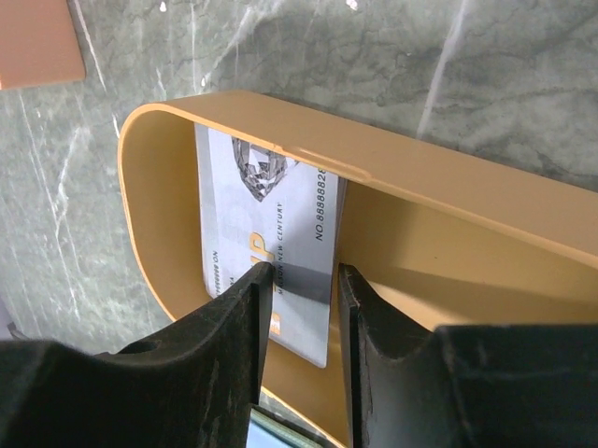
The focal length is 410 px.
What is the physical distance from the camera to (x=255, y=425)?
0.824 ft

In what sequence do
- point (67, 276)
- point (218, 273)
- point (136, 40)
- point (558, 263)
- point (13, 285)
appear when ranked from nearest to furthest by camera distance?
1. point (558, 263)
2. point (218, 273)
3. point (136, 40)
4. point (67, 276)
5. point (13, 285)

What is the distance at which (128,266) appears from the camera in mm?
300

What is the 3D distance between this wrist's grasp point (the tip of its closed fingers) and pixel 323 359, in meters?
0.035

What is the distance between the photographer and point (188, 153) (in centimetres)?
16.6

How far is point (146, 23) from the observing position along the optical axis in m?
0.185

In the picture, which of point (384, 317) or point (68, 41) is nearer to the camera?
point (384, 317)

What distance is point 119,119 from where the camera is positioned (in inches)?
9.04

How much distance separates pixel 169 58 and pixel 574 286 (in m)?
0.179

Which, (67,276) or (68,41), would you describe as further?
(67,276)

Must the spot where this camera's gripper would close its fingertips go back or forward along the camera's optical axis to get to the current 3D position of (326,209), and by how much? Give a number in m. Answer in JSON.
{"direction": "back", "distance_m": 0.021}

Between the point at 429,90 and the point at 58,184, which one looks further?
the point at 58,184

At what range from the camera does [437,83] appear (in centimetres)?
11.5

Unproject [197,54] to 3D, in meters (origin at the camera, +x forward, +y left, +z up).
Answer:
(0.172, 0.042, 0.071)

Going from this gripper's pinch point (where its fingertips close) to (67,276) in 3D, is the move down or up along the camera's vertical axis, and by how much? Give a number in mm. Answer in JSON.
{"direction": "down", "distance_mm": 32}

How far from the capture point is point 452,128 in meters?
0.117

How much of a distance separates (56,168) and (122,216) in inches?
3.28

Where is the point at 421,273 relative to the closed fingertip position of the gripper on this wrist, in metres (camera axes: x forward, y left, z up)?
(-0.010, -0.040, 0.001)

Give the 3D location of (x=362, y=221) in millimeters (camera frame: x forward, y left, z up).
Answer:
(146, -23, 1)

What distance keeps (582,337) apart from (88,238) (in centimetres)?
35.0

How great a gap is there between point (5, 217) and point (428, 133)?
1.589 feet

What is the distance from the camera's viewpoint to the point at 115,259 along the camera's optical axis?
31.0cm

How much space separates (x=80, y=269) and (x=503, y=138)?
36.1 cm

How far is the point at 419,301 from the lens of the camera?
0.145 metres

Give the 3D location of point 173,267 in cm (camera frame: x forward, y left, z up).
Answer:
(18.6, 5.6, -2.0)

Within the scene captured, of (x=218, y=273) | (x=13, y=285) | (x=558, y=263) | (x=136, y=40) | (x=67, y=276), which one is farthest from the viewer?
(x=13, y=285)

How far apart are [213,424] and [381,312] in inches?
1.69
